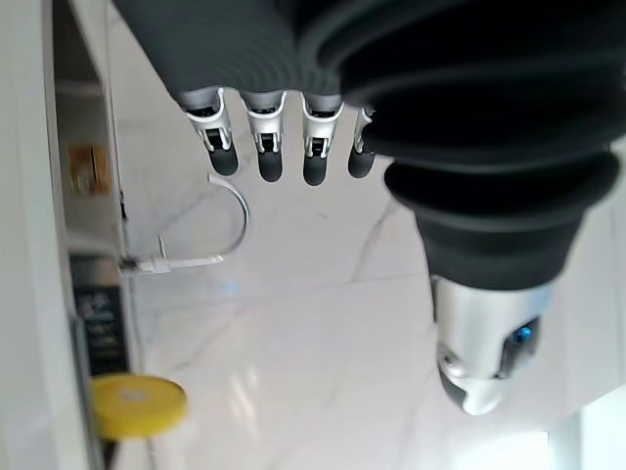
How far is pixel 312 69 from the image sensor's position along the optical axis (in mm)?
63

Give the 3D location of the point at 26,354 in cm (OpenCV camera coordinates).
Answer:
(-28.0, 9.9, 29.2)

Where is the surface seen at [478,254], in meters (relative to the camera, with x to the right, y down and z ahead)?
(0.051, 0.001, 0.098)

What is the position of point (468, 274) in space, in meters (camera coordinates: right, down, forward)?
(0.053, 0.008, 0.109)

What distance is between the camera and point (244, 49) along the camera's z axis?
0.193ft

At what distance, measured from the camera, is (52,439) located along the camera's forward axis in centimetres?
32.0

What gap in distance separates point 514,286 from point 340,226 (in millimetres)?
903

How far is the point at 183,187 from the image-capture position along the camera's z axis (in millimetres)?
866

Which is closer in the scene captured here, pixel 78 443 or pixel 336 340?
pixel 78 443

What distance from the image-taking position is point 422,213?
8.0 centimetres

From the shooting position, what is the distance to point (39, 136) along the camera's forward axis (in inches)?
12.81

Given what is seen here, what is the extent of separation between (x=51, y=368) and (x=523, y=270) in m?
0.441

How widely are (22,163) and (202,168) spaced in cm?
61.8

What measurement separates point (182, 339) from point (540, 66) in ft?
3.125

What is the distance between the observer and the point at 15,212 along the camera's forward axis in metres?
0.286

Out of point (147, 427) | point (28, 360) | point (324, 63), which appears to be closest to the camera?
point (324, 63)

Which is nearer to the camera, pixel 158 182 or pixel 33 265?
pixel 33 265

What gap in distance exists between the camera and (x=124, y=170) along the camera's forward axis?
814mm

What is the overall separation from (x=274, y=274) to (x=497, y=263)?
0.875 m

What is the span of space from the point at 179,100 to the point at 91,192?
2.549ft

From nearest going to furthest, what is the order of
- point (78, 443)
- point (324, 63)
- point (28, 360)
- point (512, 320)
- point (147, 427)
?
point (324, 63), point (512, 320), point (28, 360), point (78, 443), point (147, 427)

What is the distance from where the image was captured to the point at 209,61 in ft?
0.207

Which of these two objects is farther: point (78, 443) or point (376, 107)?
point (78, 443)
